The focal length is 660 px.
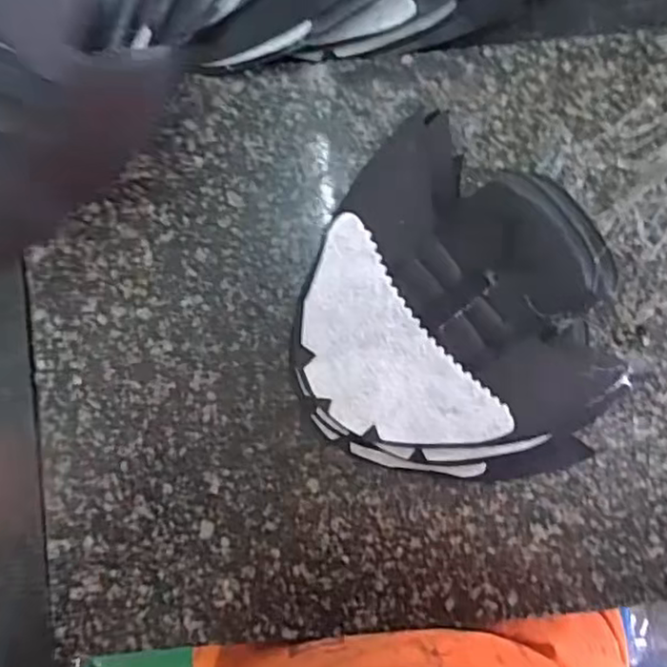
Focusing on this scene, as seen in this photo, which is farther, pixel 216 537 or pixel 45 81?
pixel 216 537

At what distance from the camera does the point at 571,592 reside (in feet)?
1.281

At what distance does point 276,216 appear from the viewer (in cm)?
39.5

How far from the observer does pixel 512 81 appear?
39.5 cm

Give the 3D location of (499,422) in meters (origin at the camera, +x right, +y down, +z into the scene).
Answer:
(0.095, 0.051, 0.374)

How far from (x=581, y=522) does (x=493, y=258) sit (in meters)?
0.168

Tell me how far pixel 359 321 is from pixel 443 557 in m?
0.150

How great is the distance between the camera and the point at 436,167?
36.9 cm

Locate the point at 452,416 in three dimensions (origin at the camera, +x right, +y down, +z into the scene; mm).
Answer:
(68, 48, 374)

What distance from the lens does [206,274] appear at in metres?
0.393

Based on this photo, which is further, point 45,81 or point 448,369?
point 448,369

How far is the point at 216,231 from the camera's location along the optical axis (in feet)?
1.292

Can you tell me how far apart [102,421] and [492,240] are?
250 millimetres

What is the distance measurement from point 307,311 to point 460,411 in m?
0.105

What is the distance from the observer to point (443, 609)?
0.390 metres

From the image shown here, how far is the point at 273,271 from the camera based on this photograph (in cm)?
39.4

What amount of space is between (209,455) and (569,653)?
257 mm

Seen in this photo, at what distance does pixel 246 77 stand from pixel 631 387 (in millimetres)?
293

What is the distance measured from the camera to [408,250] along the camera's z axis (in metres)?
0.373

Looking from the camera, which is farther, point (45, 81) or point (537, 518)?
point (537, 518)

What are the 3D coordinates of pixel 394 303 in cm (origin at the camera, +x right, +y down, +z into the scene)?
(3.5, -1.7, 37.5)
